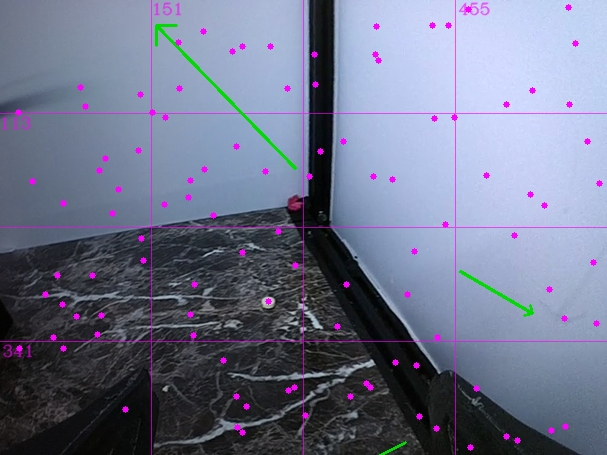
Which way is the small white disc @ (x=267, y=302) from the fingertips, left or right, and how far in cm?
Left: 2.7 cm
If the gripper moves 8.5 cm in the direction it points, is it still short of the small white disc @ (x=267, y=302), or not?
Yes
